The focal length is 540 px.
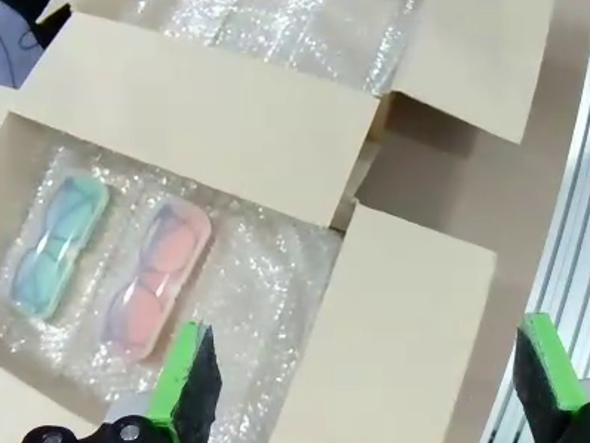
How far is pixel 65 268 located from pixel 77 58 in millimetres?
216

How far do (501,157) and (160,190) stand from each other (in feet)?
1.168

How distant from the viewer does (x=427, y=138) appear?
0.539m

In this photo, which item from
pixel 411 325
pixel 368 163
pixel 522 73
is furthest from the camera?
pixel 368 163

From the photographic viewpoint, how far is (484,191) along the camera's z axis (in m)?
0.517

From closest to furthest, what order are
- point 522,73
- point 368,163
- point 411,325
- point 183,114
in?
point 411,325 → point 522,73 → point 183,114 → point 368,163

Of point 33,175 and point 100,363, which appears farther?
point 33,175

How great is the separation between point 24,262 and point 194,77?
0.277m

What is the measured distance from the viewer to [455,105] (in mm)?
429

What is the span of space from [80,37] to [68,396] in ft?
1.163

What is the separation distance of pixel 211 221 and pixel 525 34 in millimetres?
355

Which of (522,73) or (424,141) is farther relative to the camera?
(424,141)

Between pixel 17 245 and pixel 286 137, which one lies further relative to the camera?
pixel 17 245

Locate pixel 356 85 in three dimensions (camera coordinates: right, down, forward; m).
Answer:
(0.064, -0.144, 0.552)

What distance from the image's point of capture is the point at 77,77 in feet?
1.649

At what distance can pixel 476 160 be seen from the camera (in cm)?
52.7

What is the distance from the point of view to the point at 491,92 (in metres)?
0.431

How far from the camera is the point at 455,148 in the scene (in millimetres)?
533

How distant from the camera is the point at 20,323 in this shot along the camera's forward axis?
51.9 centimetres

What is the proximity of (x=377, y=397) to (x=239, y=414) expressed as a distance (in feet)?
0.540

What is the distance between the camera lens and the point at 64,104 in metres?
0.503

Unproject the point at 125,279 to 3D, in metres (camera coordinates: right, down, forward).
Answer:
(-0.172, 0.059, 0.524)

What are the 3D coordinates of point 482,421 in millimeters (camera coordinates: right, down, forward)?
(169, 189, 454)
